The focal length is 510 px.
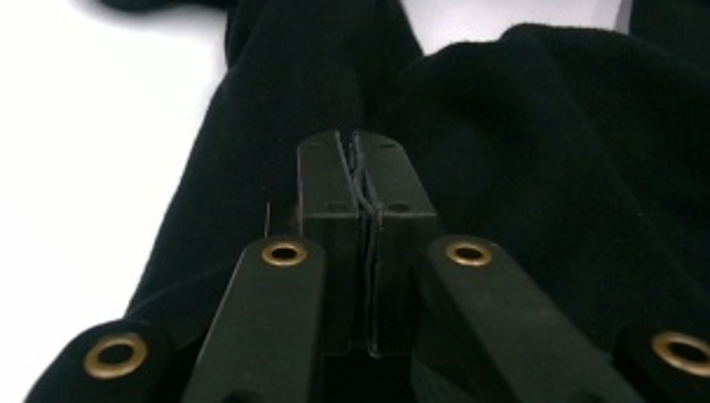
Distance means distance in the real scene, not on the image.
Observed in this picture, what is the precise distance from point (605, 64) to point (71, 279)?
20.8cm

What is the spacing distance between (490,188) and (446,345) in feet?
0.33

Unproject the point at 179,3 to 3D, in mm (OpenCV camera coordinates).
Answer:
(-93, -105, 259)

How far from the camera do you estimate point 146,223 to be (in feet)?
0.61

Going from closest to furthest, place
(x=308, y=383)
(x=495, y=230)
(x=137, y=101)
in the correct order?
(x=308, y=383), (x=495, y=230), (x=137, y=101)

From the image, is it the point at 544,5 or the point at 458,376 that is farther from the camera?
the point at 544,5

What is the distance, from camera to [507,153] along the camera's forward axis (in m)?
0.17

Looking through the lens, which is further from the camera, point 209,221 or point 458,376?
point 209,221

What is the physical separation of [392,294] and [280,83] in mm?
112

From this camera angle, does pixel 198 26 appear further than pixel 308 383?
Yes

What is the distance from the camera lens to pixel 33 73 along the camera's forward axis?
23.1 cm

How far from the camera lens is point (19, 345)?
6.22 inches

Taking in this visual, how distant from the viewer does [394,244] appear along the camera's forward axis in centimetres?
8.6

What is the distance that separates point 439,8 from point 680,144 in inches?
5.01

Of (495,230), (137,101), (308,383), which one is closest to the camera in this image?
(308,383)

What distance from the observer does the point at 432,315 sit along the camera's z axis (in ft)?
0.25

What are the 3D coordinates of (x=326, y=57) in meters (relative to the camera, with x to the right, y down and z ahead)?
(-0.010, -0.051, 0.180)

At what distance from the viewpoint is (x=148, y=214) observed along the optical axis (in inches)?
7.39

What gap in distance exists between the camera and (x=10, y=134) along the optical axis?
0.21 m

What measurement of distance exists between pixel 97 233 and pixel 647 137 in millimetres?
203

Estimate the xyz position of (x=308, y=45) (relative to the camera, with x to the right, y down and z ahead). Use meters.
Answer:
(-0.017, -0.057, 0.184)

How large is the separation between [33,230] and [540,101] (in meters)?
0.19

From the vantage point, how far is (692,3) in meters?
0.24
